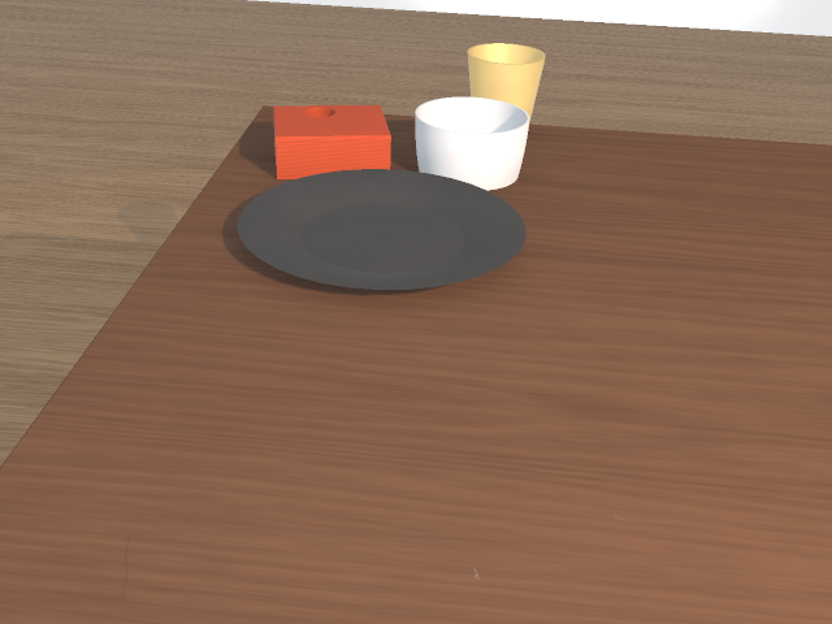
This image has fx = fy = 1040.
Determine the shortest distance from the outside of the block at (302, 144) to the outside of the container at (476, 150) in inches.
1.1 inches
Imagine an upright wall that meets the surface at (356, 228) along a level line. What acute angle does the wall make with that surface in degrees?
90 deg
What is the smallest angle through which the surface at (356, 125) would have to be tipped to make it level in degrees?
0 deg
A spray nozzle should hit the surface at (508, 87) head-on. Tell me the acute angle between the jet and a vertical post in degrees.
82 deg
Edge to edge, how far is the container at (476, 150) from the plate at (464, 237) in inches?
0.4 inches
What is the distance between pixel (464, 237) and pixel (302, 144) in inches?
8.4 inches
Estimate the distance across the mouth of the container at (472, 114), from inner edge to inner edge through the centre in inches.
4.5 inches
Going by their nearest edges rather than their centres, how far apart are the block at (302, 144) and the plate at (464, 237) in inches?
0.7 inches
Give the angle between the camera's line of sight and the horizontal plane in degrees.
29 deg
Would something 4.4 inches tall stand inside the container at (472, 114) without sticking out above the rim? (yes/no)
no
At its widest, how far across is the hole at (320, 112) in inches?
1.3 inches
